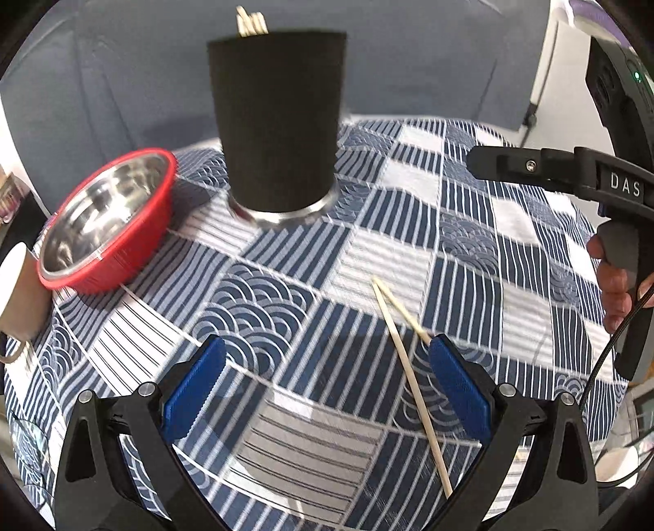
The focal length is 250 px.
Q1. Let me know whether the black utensil cup is farther from the camera than 0.09 m. If something is missing from the image, reply "can't see it".
A1. yes

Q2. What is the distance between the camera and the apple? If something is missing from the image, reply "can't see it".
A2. can't see it

Q3. Depth reading at the spot at [352, 75]?
A3. 0.314 m

